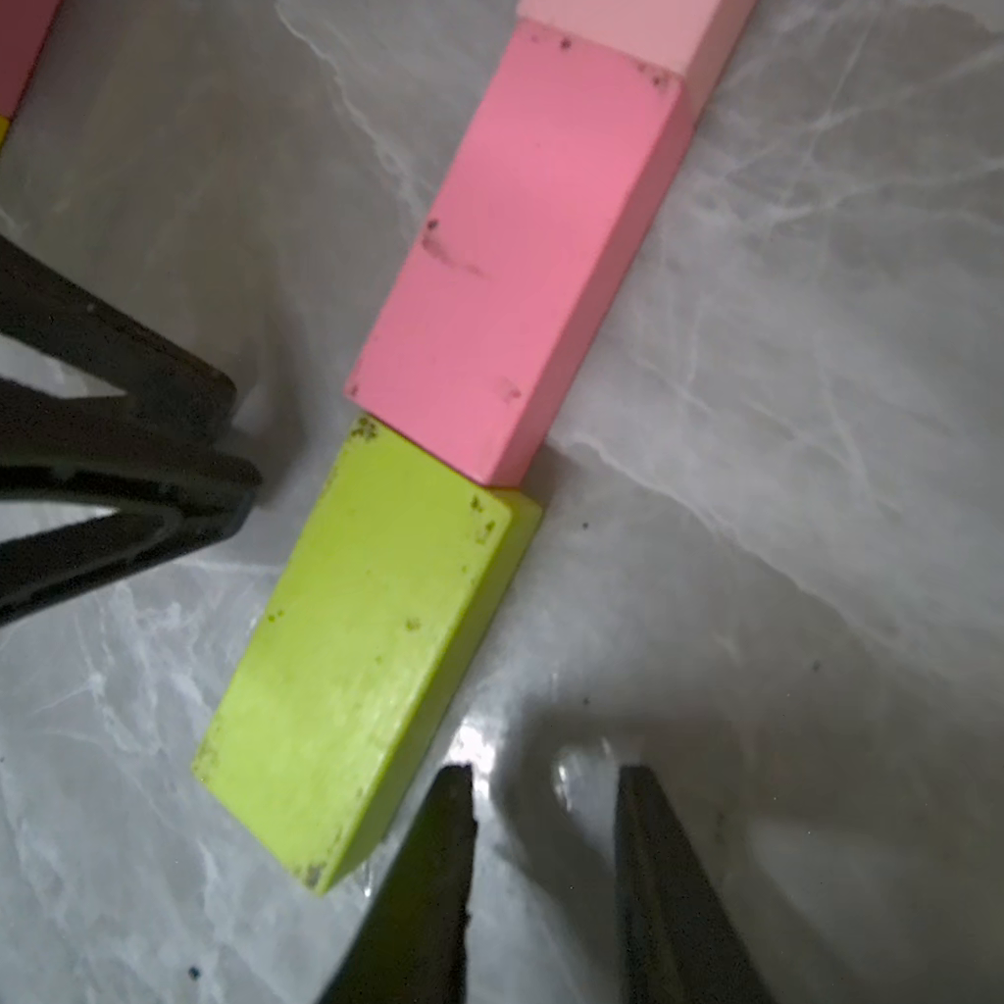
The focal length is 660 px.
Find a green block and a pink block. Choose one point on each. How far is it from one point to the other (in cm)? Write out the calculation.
Green block: pixel (404, 559), depth ≈ 9.7 cm
Pink block: pixel (574, 146), depth ≈ 9.5 cm
Gap in the image plane ≈ 6.1 cm
Depth gap = 9.7 - 9.5 = 0.2 cm
Total distance = √(gap in the image plane² + depth gap²) = √(6.1² + 0.2²) = 6.1 cm
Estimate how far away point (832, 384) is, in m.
0.096
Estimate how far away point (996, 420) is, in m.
0.089
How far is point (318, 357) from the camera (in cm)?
12.3
